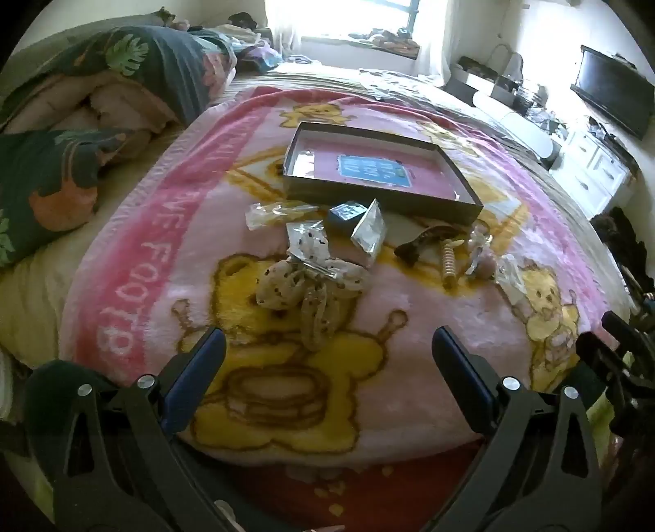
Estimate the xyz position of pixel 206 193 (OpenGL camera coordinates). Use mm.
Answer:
(-178, 99, -334)

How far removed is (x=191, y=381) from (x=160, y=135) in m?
0.669

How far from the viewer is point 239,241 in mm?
274

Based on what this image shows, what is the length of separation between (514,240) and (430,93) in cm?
131.4

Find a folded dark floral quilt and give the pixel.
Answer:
(123, 82)

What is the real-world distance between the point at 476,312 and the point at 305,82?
3.697 feet

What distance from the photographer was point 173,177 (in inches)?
14.08

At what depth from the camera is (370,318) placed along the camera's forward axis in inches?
8.87

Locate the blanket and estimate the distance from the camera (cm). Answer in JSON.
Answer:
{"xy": [409, 348], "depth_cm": 21.3}

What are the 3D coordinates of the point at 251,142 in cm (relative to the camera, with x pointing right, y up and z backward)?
(-15.0, 23.7, -45.2)

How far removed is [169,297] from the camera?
0.717 feet

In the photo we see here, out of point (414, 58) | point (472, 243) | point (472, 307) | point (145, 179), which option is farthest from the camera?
point (414, 58)

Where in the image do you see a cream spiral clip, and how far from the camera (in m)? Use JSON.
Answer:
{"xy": [449, 262], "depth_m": 0.271}

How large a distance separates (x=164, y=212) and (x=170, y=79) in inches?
12.30

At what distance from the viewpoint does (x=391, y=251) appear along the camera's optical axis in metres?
0.291

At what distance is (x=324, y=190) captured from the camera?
1.038 feet

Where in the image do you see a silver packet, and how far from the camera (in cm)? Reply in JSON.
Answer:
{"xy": [369, 233], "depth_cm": 26.3}

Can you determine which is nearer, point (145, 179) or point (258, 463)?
point (258, 463)

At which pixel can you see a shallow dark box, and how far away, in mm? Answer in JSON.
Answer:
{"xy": [459, 179], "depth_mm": 399}

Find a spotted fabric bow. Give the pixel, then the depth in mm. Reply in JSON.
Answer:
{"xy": [303, 287], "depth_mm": 207}

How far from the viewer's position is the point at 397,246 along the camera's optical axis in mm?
300

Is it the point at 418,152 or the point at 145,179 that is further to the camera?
the point at 418,152

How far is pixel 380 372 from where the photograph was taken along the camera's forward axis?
20.2 cm
